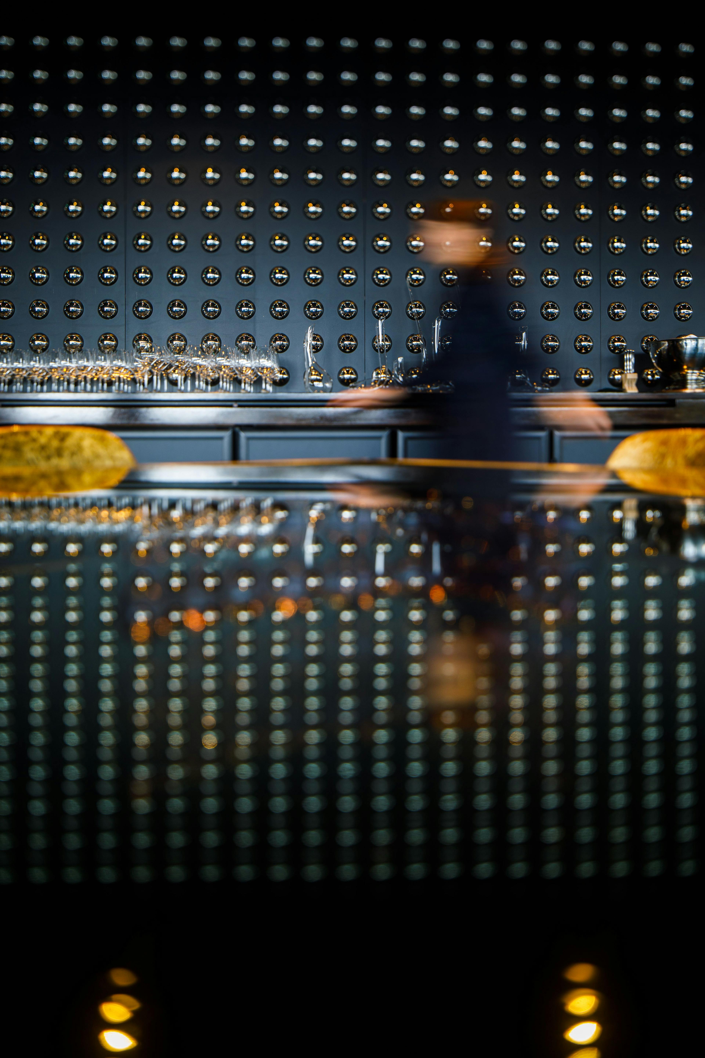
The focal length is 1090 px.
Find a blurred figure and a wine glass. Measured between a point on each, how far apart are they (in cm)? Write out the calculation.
Blurred figure: pixel (473, 348), depth ≈ 322.1 cm
Wine glass: pixel (314, 369), depth ≈ 463.6 cm
Offset across the image ≈ 53.7 cm
Depth offset = 463.6 - 322.1 = 141.5 cm
Straight-line distance = sqrt(offset across the image^2 + depth offset^2) = sqrt(53.7^2 + 141.5^2) = 151.3 cm
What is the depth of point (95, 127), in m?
4.81
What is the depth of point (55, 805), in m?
1.32
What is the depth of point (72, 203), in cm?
483.1
